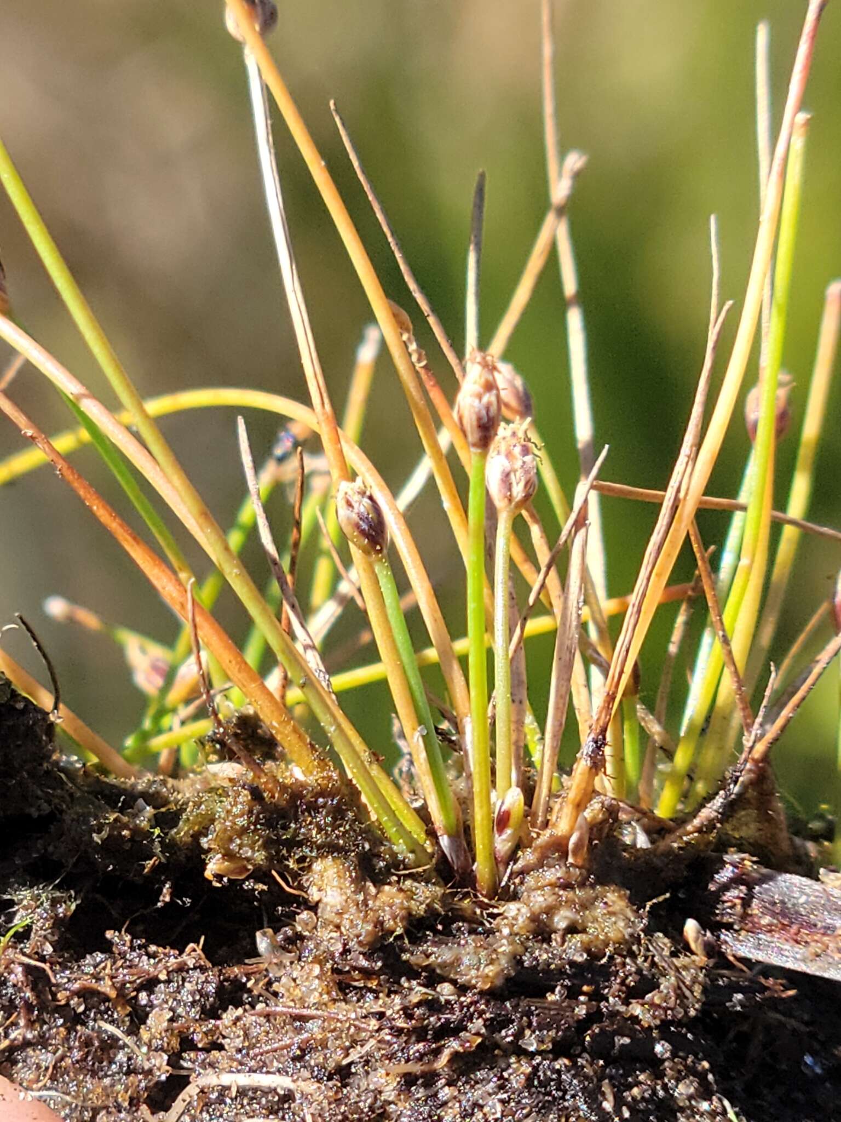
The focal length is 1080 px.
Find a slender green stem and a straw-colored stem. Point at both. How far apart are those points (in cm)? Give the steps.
Slender green stem: at (758, 506), depth ≈ 3.3 cm
Straw-colored stem: at (306, 333), depth ≈ 3.2 cm
Difference across the image ≈ 1.5 cm
Depth difference = 3.3 − 3.2 = 0.1 cm
Total distance = √(difference across the image² + depth difference²) = √(1.5² + 0.1²) = 1.5 cm
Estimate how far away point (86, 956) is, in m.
0.029
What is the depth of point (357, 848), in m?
0.030
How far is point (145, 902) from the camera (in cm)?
3.0
